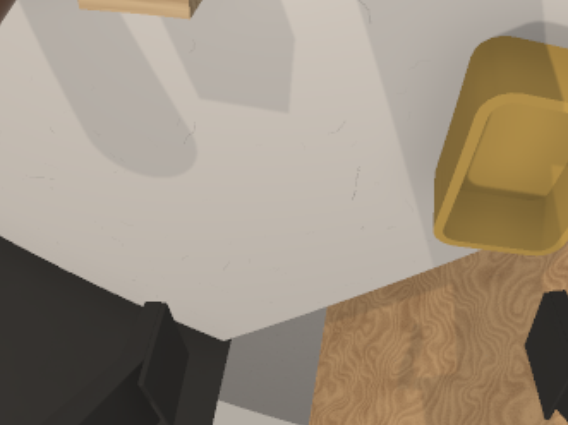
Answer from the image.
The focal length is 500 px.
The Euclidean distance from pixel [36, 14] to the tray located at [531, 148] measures 316 millimeters.
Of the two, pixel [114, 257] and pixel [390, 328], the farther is pixel [390, 328].
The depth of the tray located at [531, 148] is 277 millimeters.
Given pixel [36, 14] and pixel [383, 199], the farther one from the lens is pixel [383, 199].
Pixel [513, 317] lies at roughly 534 millimeters from the camera.
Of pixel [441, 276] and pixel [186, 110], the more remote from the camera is pixel [441, 276].
